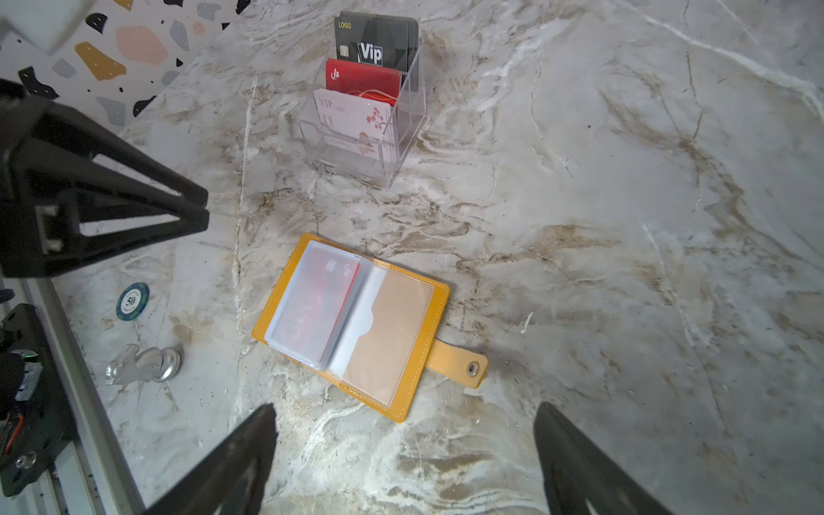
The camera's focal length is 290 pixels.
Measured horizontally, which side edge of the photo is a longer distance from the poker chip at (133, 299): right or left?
right
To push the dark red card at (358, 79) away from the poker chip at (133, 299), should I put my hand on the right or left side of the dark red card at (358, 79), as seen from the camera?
left
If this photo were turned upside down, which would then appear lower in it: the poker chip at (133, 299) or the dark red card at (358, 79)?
the dark red card
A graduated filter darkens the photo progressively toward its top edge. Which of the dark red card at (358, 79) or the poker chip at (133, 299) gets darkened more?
the dark red card
